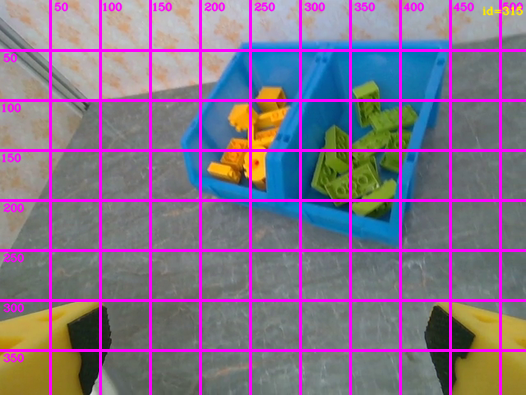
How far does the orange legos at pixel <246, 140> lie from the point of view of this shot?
0.517m
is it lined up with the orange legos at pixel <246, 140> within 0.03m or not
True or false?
False
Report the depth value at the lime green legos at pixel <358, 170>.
0.412m
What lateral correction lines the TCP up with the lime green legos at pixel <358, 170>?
0.117m right
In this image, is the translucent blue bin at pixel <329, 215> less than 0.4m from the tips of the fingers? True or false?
True
